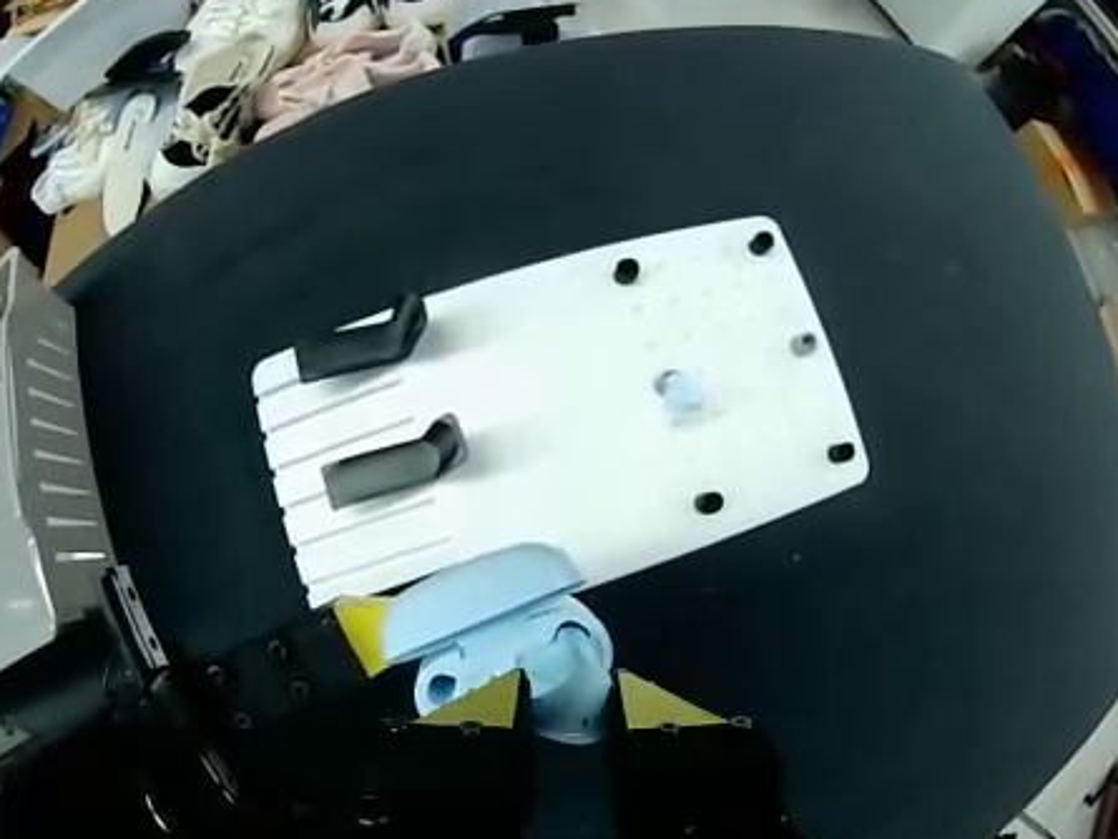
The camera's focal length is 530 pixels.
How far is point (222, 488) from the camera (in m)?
0.24
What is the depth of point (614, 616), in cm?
25.4
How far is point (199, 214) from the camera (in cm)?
25.2
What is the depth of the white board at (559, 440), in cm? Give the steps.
Physical size ≈ 15.9 cm
Edge pixels: (504, 274), (606, 581)
Apparent size = √((606 - 504)² + (581 - 274)²) = 324 px
Depth = focal length × physical size / apparent size = 530 × 15.9 / 324 = 26.0 cm
